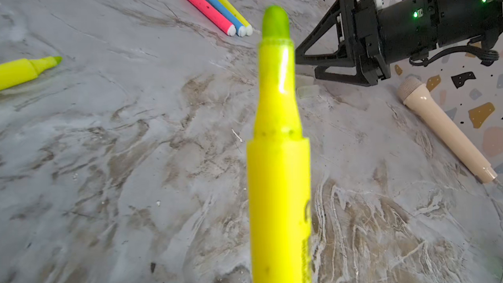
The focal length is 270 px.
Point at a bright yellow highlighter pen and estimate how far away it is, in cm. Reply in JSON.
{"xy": [276, 148], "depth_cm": 5.6}
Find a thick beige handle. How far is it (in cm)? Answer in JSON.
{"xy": [419, 101], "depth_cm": 51.4}
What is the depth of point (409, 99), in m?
0.52
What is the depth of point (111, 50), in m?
0.28
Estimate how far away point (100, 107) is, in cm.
23.8
